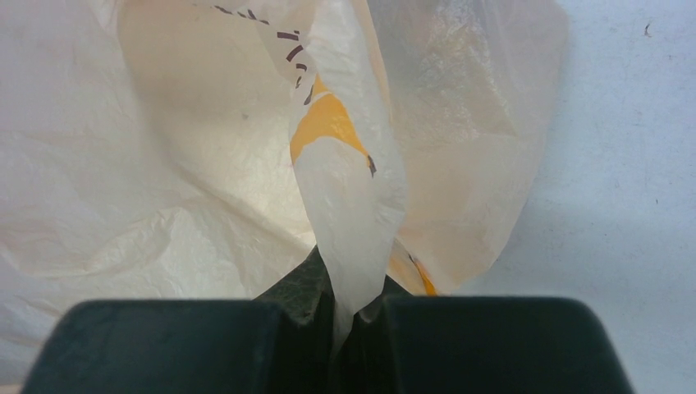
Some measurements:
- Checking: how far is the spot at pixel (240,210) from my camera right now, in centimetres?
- 27.6cm
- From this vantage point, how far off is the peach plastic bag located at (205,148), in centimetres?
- 28.4cm
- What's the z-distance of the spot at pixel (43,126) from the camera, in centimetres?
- 32.5cm
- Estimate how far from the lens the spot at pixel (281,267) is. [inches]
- 10.2in
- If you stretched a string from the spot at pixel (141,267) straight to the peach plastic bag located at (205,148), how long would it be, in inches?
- 4.6in
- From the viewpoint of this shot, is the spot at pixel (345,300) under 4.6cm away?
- no
